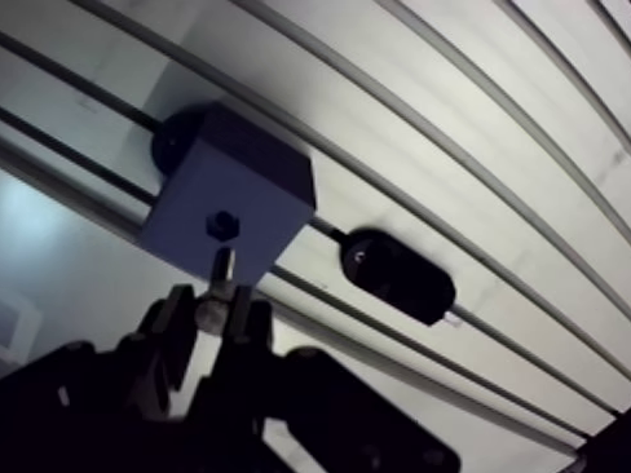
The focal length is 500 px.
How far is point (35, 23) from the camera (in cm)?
26.0
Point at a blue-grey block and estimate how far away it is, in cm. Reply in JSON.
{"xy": [239, 175], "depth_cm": 25.4}
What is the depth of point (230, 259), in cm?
19.9
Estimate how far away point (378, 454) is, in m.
0.095
